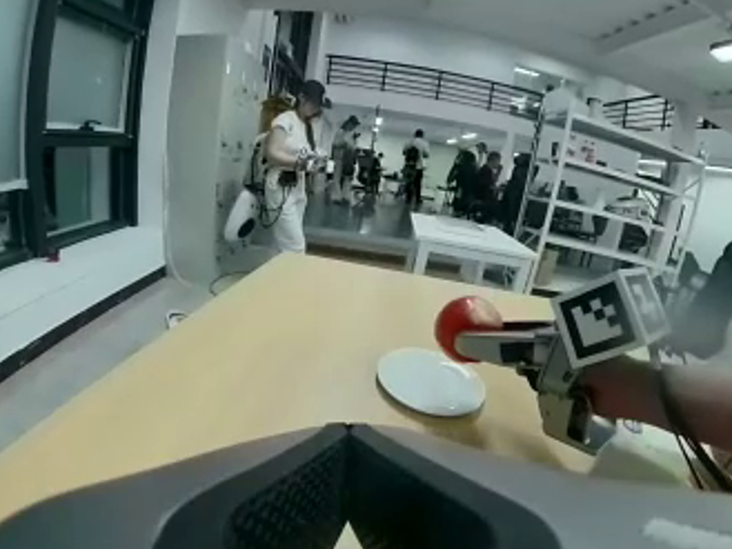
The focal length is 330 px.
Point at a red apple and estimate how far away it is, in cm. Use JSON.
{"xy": [472, 312], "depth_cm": 36.2}
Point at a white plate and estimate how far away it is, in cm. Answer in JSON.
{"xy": [421, 381], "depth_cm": 43.2}
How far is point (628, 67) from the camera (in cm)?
263.1
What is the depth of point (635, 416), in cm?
22.6
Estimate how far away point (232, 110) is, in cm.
220.8
